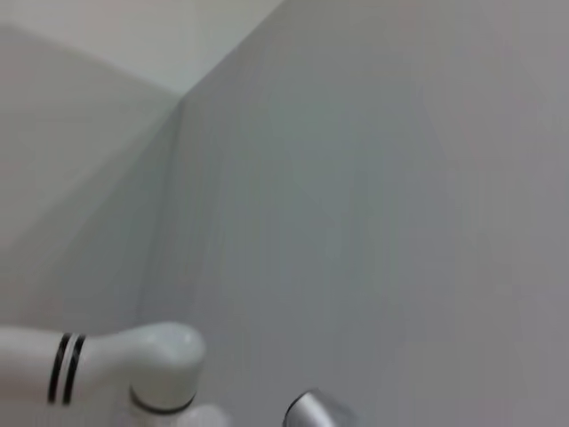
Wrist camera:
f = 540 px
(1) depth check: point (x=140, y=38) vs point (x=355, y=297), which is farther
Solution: point (x=140, y=38)
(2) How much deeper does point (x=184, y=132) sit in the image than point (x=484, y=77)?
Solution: approximately 108.2 centimetres
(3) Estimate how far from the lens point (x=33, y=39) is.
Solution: approximately 165.3 centimetres
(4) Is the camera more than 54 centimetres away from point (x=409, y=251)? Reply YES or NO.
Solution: YES
